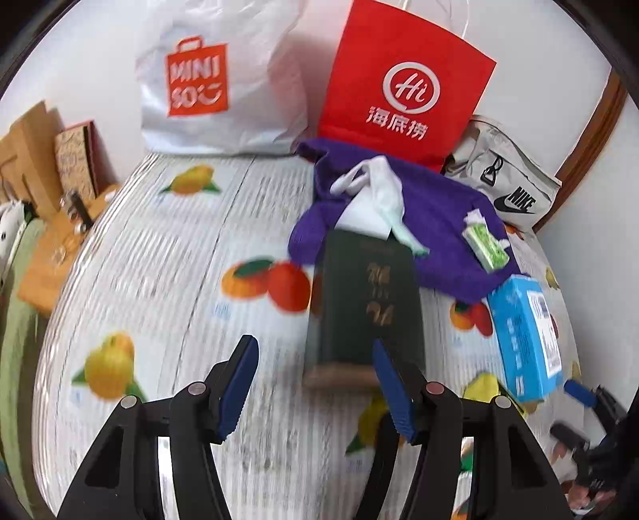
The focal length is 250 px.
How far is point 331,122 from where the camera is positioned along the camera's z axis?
32.1cm

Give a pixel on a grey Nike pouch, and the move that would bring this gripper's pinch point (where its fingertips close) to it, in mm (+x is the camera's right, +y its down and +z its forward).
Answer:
[507, 180], offset (370, -223, 206)

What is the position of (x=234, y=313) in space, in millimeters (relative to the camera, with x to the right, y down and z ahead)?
(-70, 30, 201)

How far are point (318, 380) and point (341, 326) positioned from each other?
0.121 feet

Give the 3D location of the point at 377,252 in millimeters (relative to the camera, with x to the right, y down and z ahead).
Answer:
(48, -20, 187)

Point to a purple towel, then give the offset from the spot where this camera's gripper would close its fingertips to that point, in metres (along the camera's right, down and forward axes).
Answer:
(439, 223), offset (0.185, -0.116, 0.197)

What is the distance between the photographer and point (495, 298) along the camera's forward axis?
260mm

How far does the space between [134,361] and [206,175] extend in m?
0.24

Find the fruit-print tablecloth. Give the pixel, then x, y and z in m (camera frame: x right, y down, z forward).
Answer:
(159, 280), at (-0.147, 0.002, 0.197)

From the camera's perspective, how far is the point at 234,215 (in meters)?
0.26

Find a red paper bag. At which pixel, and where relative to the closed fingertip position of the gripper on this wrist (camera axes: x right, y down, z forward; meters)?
[403, 83], offset (0.123, -0.306, 0.116)

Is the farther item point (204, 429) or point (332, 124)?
point (332, 124)

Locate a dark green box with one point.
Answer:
(363,300)

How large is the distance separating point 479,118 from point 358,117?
9.25 inches

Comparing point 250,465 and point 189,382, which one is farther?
point 189,382

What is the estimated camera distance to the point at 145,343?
0.17 metres

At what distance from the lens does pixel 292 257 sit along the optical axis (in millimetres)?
230

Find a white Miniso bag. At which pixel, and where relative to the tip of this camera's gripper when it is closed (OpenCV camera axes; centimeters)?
(224, 80), offset (-9.9, -24.8, 5.7)

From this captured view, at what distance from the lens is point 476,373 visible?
0.22 meters

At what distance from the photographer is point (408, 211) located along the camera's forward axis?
32.2 cm

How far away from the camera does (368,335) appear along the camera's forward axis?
15.0 centimetres

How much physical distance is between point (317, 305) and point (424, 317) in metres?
0.13

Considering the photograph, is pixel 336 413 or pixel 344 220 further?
pixel 344 220
